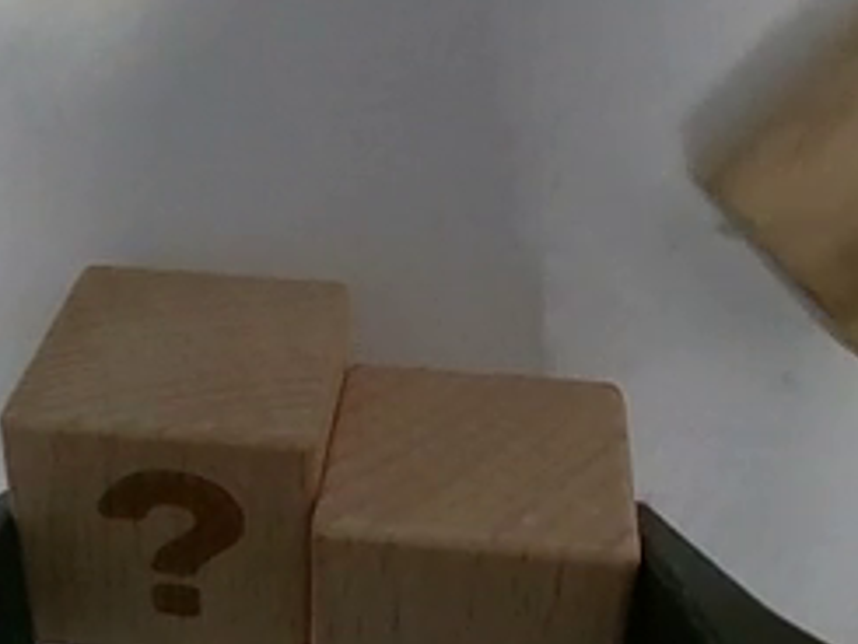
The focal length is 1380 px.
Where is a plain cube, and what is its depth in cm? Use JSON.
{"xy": [478, 519], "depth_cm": 12.5}
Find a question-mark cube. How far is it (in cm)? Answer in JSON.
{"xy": [166, 418], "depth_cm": 12.5}
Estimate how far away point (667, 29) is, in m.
0.15
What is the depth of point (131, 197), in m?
0.15
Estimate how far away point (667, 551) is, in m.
0.12
